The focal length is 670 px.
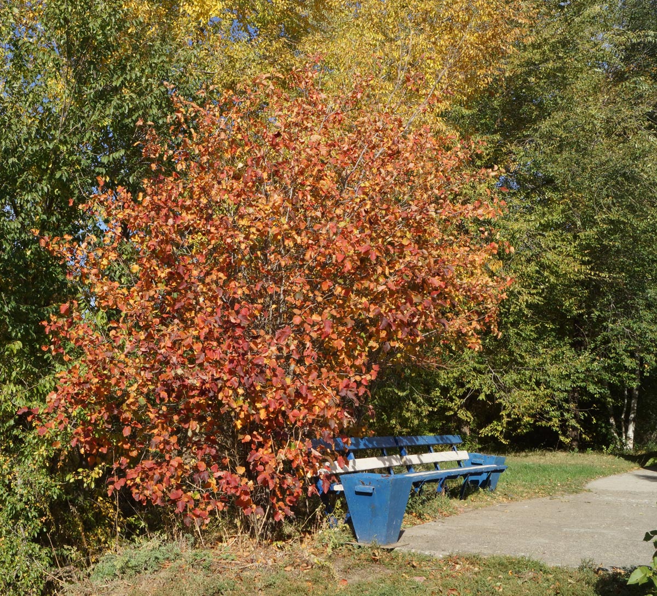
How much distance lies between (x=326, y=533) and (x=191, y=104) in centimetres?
467

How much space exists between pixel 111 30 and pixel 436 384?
9.49 metres

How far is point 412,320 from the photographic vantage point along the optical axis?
6.19m

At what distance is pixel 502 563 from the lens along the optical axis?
5.96m

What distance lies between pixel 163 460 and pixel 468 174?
19.7 ft

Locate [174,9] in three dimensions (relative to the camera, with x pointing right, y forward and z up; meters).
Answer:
(-3.42, 15.00, 6.43)

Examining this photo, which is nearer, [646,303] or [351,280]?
[351,280]

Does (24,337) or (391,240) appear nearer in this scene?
(391,240)

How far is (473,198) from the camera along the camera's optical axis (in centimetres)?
1386

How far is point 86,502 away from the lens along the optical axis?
866cm

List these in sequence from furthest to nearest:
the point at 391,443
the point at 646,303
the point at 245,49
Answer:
the point at 646,303
the point at 245,49
the point at 391,443

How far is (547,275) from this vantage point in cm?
1490

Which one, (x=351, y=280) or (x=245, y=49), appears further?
(x=245, y=49)

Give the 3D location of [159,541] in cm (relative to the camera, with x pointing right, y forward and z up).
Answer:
(-166, 661, -238)

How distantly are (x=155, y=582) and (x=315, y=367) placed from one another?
89.6 inches

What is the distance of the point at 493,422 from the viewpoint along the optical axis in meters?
16.0

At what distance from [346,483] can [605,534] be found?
10.3 feet

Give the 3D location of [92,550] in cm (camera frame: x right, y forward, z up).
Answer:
(-300, 855, -320)

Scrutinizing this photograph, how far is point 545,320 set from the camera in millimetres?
16266

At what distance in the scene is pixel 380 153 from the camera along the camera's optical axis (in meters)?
7.47

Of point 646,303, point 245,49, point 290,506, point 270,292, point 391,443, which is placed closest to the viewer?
point 270,292

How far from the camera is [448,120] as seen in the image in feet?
55.0

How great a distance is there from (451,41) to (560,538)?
1058 centimetres
